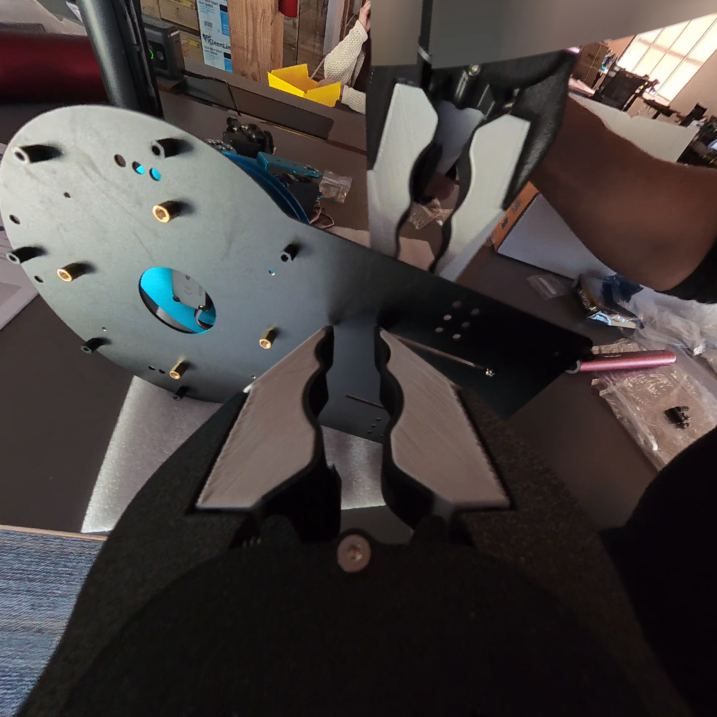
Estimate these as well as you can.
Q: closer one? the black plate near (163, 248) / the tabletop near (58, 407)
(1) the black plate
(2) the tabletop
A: 1
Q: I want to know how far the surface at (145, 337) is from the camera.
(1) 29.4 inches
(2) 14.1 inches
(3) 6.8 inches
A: 3
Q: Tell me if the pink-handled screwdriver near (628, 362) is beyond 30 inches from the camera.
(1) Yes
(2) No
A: 2
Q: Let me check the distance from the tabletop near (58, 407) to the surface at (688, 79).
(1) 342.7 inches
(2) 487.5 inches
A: 1
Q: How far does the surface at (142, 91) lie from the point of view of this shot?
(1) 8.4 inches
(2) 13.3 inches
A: 2
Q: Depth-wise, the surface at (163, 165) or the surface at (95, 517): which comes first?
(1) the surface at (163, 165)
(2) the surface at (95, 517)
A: 1
